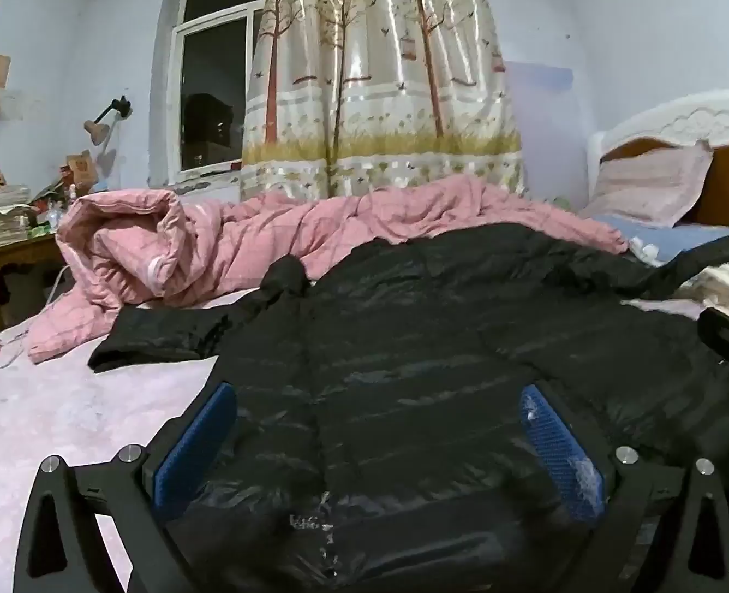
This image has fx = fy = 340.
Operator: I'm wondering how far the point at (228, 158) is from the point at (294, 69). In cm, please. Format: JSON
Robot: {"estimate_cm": 61.9}
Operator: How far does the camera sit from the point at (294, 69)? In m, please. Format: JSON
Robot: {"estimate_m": 1.106}
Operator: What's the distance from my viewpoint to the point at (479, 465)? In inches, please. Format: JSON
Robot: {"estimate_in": 6.5}
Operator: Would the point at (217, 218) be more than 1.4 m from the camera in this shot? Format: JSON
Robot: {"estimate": false}
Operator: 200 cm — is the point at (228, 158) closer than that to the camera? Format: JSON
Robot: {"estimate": true}
